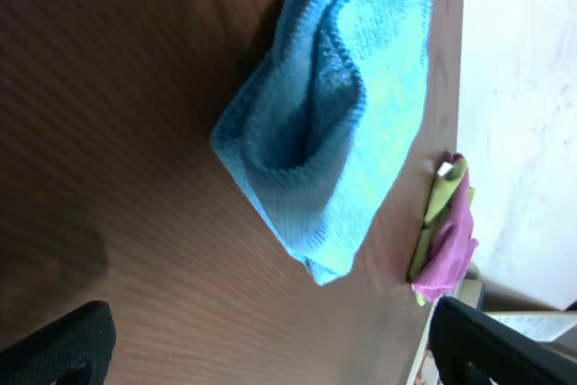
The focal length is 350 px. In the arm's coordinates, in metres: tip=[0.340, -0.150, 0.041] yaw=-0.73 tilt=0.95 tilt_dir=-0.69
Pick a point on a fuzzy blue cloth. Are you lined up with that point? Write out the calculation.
Fuzzy blue cloth: at (318, 126)
Spot straight below the gripper: (141, 250)
Gap right in the picture: about 0.054 m
Gap up in the picture: about 0.040 m
Picture right, in the arm's axes = (cos(yaw), sin(yaw)) = (cos(-0.73), sin(-0.73)) = (0.745, -0.667)
Picture up, in the arm's axes = (-sin(yaw), cos(yaw)) = (0.667, 0.745)
Move = gap right * picture right + gap up * picture up = 0.054 * (0.745, -0.667) + 0.040 * (0.667, 0.745) = (0.067, -0.006) m
New position = tip + move = (0.340, -0.150) + (0.067, -0.006) = (0.407, -0.156) m
Distance to move = sqrt(0.067^2 + (-0.006)^2) = 0.067 m
Lined up (within 0.02 m)? 0.067 >= 0.02, so no
